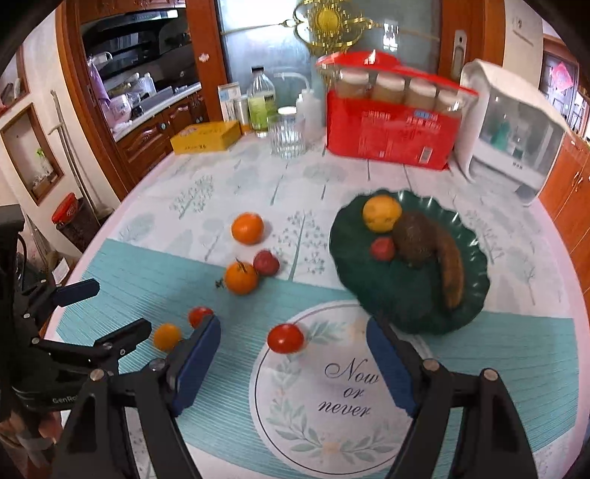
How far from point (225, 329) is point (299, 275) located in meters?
0.114

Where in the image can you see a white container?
(514, 132)

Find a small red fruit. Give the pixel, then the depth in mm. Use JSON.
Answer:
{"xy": [382, 248], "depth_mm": 269}

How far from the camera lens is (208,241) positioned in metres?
0.334

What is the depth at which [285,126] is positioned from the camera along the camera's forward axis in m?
0.436

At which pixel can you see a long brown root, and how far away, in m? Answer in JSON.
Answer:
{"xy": [443, 260], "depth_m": 0.251}

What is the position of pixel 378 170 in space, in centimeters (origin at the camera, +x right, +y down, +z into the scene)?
(17.1, -14.6, 44.0)

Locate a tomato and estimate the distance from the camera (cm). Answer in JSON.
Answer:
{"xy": [285, 338], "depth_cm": 21.2}

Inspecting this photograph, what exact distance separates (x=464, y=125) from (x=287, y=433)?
653mm

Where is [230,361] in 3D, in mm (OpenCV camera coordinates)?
(-71, 133, 218)

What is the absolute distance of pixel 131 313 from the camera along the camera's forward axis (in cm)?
25.7

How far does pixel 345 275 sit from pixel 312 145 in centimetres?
37.9

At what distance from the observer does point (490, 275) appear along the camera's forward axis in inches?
10.26

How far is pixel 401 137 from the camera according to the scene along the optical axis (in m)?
0.397

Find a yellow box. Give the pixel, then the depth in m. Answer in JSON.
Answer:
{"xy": [206, 137], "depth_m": 0.515}

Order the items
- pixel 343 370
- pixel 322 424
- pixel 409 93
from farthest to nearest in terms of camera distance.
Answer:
pixel 409 93
pixel 343 370
pixel 322 424

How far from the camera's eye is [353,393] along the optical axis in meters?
0.190

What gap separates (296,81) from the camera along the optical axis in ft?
1.700

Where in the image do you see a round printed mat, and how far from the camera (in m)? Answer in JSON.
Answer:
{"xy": [330, 392], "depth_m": 0.192}

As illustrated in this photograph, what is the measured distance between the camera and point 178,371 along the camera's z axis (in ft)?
0.221

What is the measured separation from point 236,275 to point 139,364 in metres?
0.179

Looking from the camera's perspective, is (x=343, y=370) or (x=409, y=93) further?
(x=409, y=93)
